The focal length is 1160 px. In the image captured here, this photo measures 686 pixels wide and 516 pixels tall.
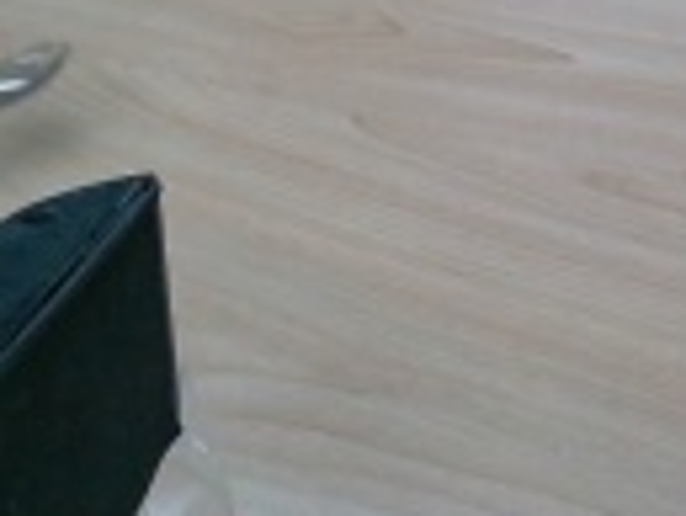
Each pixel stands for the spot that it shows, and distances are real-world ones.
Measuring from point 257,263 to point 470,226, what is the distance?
6.4 cm

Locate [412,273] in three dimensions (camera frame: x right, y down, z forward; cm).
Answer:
(2.0, 0.4, 32.3)

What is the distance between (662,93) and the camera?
0.348 metres

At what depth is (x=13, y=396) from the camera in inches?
3.07

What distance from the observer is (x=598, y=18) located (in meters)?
0.387

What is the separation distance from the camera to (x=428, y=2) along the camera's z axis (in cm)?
42.9

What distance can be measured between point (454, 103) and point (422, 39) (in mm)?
46

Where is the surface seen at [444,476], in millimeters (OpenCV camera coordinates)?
(24, 50, 270)

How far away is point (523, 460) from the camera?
0.873 feet

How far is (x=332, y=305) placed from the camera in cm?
32.3

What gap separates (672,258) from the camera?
0.970ft

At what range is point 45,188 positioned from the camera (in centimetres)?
41.0

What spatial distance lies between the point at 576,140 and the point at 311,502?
0.448ft

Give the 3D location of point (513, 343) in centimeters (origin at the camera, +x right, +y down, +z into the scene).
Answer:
(4.4, 2.1, 29.2)

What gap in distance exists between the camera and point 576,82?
1.194 feet
